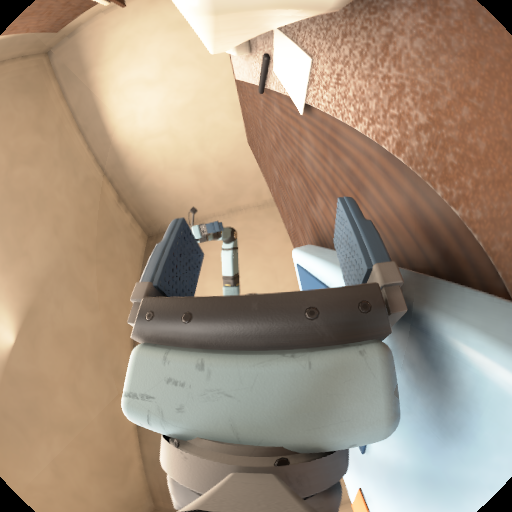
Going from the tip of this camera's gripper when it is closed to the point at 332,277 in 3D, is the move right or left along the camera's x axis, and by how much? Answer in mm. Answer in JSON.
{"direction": "right", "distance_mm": 65}

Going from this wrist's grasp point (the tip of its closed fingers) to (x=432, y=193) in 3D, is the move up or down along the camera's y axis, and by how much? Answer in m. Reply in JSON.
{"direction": "up", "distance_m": 0.020}

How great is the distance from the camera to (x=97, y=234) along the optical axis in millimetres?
1736

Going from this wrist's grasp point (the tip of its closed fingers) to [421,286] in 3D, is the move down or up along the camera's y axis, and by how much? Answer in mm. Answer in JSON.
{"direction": "down", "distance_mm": 34}

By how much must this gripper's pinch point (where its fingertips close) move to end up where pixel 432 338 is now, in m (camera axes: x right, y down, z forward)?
(0.065, 0.050, -0.076)

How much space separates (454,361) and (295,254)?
30.9cm

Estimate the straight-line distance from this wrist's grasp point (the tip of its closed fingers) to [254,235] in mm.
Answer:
2451

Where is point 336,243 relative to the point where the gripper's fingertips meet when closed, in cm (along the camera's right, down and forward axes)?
(4.8, 1.0, -0.4)

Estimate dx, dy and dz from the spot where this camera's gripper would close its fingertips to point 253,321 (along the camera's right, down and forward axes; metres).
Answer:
(-0.005, 0.039, -0.067)

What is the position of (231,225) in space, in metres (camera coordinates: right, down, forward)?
(-0.334, -0.416, 2.745)

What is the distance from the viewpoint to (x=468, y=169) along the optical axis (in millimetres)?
50

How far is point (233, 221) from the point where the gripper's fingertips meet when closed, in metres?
2.715

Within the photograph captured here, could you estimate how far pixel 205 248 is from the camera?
256.9cm

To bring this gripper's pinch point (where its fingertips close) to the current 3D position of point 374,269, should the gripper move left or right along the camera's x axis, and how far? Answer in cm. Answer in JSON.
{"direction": "right", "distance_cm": 4.4}

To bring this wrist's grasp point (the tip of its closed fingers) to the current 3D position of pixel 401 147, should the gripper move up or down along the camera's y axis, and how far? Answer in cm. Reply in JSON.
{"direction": "up", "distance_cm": 5.0}

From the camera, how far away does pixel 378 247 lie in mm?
79

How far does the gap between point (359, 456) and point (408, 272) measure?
237 mm

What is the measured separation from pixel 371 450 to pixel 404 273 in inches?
6.86

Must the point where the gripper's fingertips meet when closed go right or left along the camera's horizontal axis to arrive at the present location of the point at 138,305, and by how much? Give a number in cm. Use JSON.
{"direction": "left", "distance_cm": 6.0}

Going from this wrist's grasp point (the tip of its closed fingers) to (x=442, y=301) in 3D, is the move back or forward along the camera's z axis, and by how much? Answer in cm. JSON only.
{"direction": "back", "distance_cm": 6.8}
